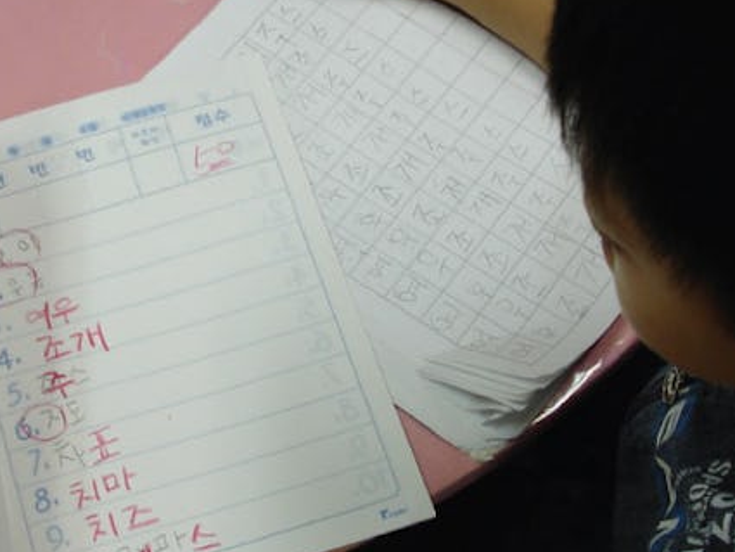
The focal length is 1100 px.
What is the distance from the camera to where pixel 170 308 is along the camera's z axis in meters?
0.63

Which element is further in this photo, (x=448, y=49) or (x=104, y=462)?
(x=448, y=49)

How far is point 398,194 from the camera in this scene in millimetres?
688

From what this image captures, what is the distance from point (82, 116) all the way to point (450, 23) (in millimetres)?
258

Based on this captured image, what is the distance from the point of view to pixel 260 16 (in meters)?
0.73

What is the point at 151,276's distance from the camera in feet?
2.10

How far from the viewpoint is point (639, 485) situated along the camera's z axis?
0.75m

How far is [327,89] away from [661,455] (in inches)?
12.6

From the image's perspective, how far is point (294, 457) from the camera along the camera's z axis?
608mm

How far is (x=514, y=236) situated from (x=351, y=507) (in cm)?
20

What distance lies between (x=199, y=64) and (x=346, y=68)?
0.32 feet

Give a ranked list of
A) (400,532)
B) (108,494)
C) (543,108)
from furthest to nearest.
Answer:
(400,532) > (543,108) > (108,494)

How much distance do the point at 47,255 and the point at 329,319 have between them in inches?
6.7

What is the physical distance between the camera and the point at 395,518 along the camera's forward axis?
0.60m

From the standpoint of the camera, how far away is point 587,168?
48cm

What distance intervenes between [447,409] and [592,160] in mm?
205

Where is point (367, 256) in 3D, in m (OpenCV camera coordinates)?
(0.00, -0.01, 0.67)

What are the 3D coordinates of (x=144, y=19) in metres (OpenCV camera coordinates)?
(-0.15, -0.17, 0.73)

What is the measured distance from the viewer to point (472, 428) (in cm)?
63

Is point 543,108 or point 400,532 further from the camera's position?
point 400,532

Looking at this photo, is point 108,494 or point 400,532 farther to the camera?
point 400,532

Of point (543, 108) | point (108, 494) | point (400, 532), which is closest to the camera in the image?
point (108, 494)

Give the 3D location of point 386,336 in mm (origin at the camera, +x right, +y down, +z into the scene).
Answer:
(11, 35, 649)
